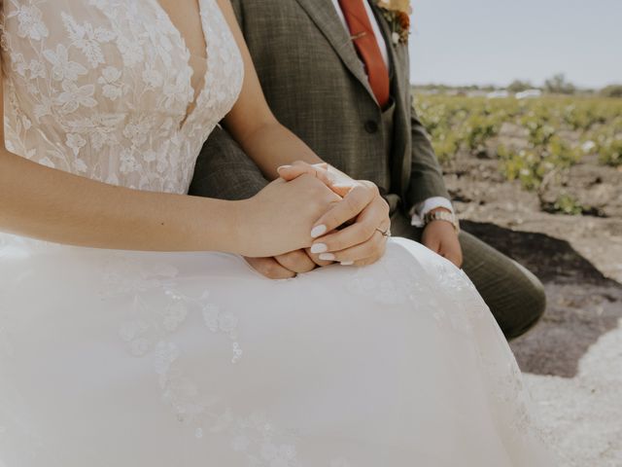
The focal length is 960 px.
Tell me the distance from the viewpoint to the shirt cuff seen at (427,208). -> roughly 1.648 m
